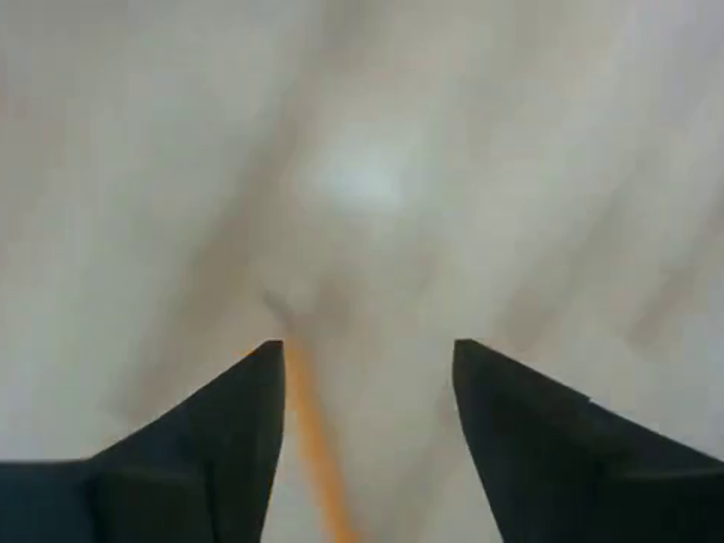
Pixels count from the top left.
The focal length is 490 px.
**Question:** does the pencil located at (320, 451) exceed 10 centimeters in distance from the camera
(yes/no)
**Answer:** yes

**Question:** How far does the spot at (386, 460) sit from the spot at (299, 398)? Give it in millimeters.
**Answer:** 43 millimeters

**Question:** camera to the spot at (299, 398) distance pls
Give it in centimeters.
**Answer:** 18 centimeters

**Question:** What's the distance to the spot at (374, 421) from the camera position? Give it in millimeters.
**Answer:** 183 millimeters

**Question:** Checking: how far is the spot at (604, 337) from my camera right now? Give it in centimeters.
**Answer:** 20 centimeters

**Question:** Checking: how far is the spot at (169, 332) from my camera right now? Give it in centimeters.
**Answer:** 16 centimeters

